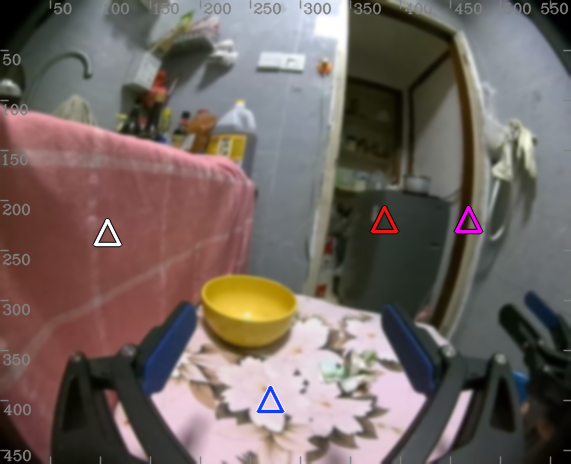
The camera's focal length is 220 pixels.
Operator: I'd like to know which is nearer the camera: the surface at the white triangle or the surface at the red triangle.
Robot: the surface at the white triangle
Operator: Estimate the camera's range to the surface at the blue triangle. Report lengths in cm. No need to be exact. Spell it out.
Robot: nineteen centimetres
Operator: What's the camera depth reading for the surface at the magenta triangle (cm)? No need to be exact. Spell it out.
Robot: seventy-three centimetres
